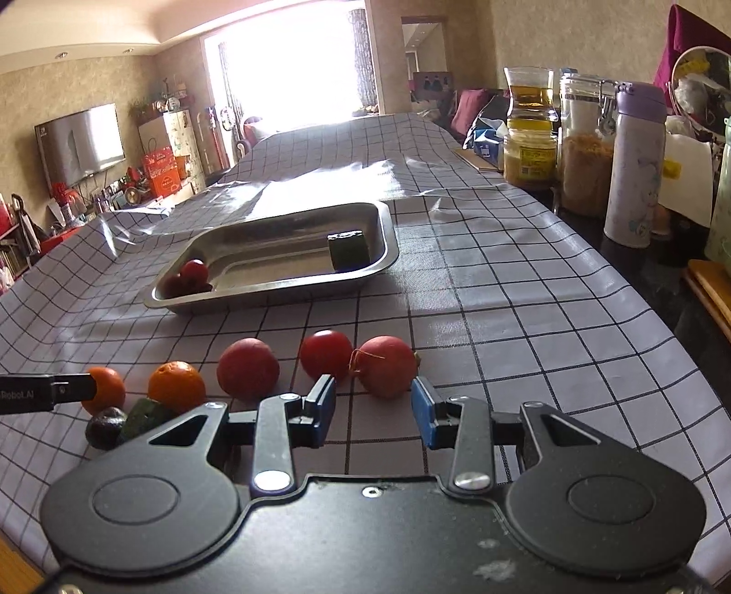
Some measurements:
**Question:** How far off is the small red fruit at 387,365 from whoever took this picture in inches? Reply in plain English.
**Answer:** Its depth is about 7.1 inches.

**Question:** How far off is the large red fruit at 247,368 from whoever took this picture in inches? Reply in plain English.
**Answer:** Its depth is about 7.5 inches.

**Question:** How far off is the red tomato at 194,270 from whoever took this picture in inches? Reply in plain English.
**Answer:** Its depth is about 12.7 inches.

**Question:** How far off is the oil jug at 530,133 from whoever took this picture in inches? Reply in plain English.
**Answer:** Its depth is about 16.7 inches.

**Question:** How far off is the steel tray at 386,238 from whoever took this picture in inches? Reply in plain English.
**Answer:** Its depth is about 11.9 inches.

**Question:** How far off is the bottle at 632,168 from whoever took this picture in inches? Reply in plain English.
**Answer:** Its depth is about 10.4 inches.

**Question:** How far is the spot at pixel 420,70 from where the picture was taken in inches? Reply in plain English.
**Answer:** I'd say 143.6 inches.

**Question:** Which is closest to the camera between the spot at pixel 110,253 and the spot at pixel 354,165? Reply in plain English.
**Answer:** That would be the spot at pixel 110,253.

